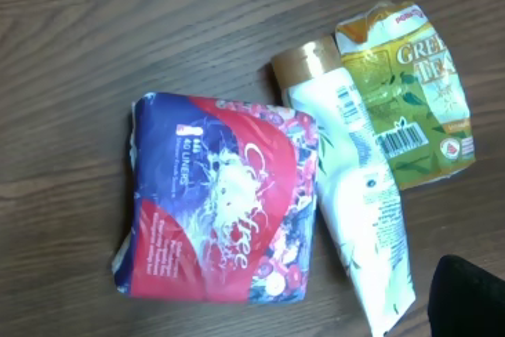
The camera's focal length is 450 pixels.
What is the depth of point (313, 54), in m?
0.32
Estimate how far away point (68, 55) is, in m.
0.35
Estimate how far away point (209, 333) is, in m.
0.33
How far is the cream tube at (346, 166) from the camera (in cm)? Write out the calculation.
Physical span ≈ 20.0 cm
Opposite edges: (299, 49), (405, 311)
Span in pixels = √((405 − 299)² + (311 − 49)²) = 283 px
Depth = focal length × physical span / span in pixels = 450 × 20.0 / 283 = 31.8 cm
